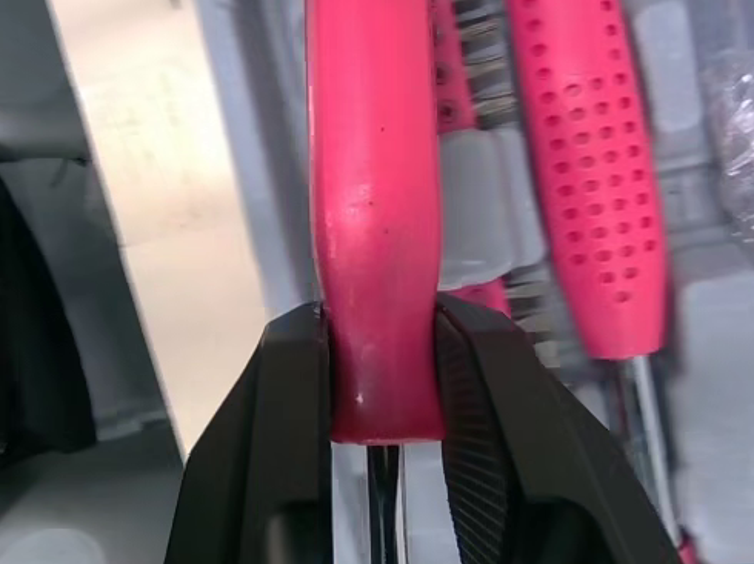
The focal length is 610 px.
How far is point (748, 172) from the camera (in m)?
0.117
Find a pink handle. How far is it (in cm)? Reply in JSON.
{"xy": [370, 57], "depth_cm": 8.8}
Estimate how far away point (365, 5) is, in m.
0.089
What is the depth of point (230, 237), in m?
0.157
